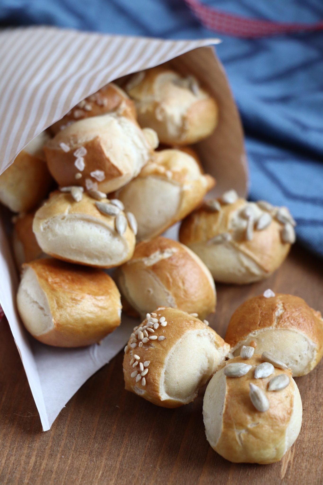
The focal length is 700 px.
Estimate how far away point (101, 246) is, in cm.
24.8
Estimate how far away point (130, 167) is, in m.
0.262
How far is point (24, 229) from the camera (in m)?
0.277
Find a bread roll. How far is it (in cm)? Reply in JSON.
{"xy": [239, 237], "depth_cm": 28.0}
